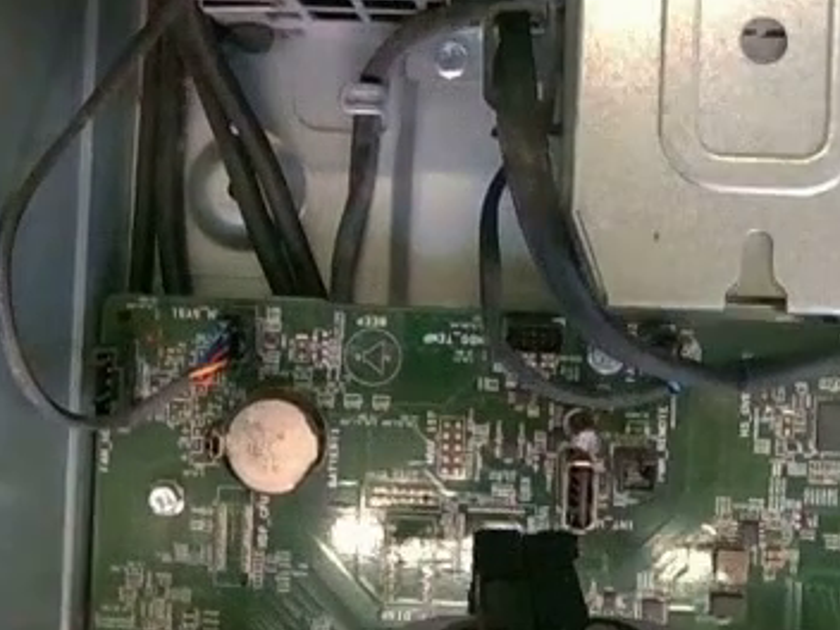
how far between the coin battery at (275,442) and the metal drive cage at (757,72)
In centimetres, please. Tell me briefly.
About 12.9 cm apart.

Say which is nearer to the lens: the coin battery or the metal drive cage. Tell me briefly.
The metal drive cage sits closer.

Jaw opening for the coin battery? In centimetres, please. Tell me briefly.
That'd be about 2.1 cm.

